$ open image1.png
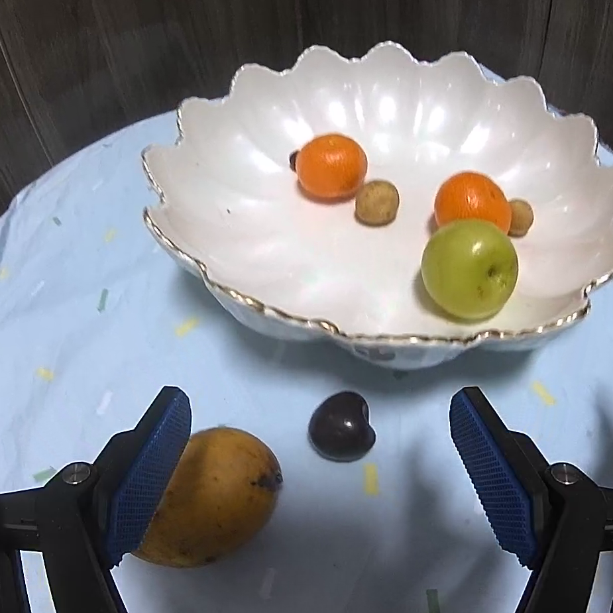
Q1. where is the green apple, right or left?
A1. right

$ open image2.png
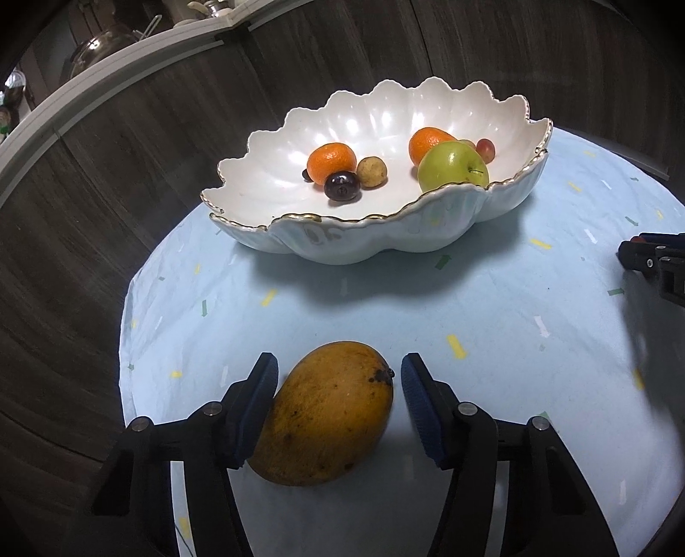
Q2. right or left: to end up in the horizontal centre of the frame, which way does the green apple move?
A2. left

